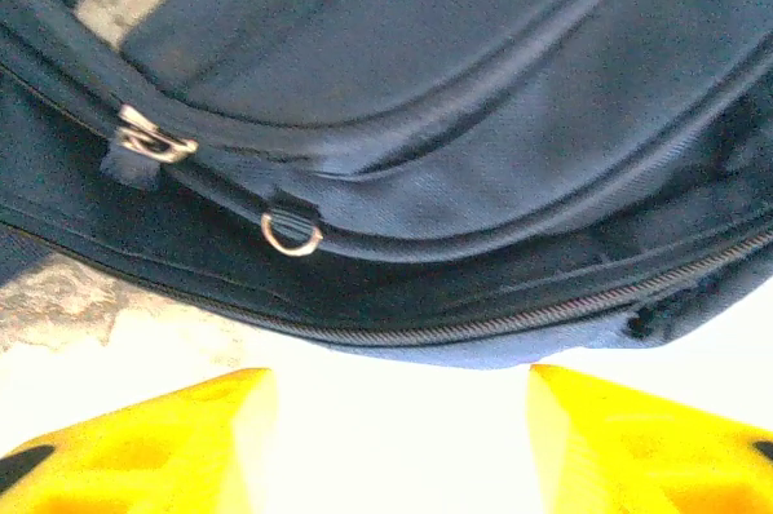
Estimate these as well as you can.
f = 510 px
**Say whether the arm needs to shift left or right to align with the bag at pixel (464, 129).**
For the bag at pixel (464, 129), it's right.

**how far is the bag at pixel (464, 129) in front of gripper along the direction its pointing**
I'd say 3.9 cm.

